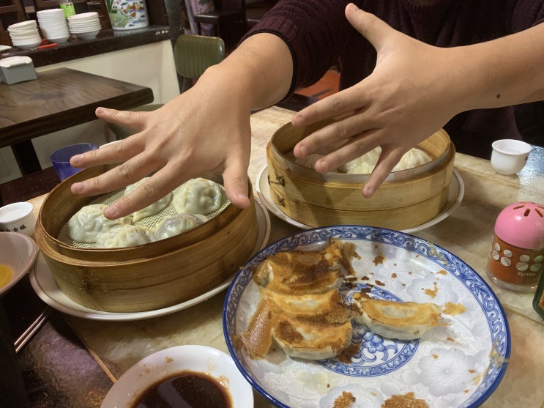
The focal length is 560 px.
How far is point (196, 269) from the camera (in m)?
0.558
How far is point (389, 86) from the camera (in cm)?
52.4
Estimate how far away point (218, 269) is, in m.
0.575
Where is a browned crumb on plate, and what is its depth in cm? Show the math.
Position in the image: (404, 401)
Opposite edges: (384, 401), (427, 404)
Span in the image = √((427 − 384)² + (404 − 401)²) = 43 px
Real span ≈ 3.8 cm
Depth = focal length × real span / span in the image = 560 × 3.8 / 43 = 49.5 cm
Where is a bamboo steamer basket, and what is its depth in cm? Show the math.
Position in the image: (146, 261)
Opposite edges: (43, 254), (245, 258)
Span in the image = √((245 − 43)² + (258 − 254)²) = 202 px
Real span ≈ 20.0 cm
Depth = focal length × real span / span in the image = 560 × 20.0 / 202 = 55.4 cm
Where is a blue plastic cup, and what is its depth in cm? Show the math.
Position in the image: (66, 155)
Opposite edges: (55, 171), (92, 143)
Span in the image = √((92 − 55)² + (171 − 143)²) = 46 px
Real span ≈ 7.0 cm
Depth = focal length × real span / span in the image = 560 × 7.0 / 46 = 85.2 cm
